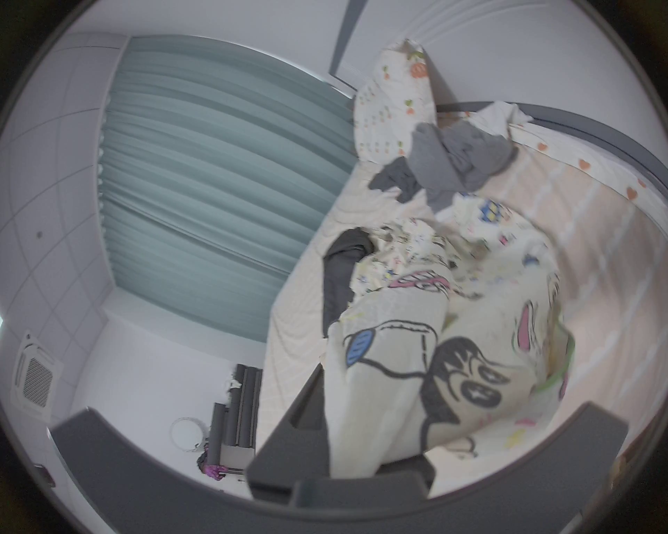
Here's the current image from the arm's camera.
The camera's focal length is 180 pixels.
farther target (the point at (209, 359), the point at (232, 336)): the point at (232, 336)
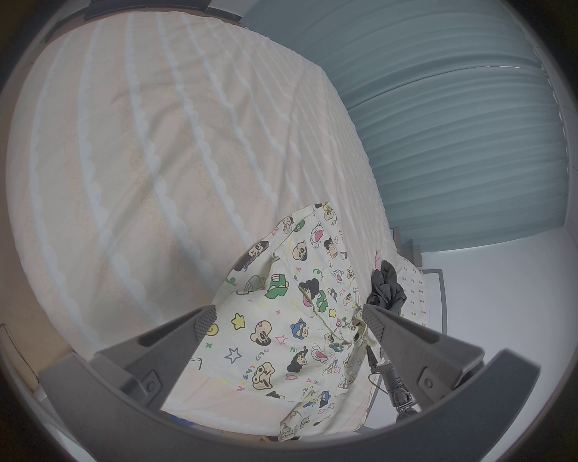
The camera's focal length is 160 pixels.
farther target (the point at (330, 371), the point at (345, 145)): the point at (345, 145)
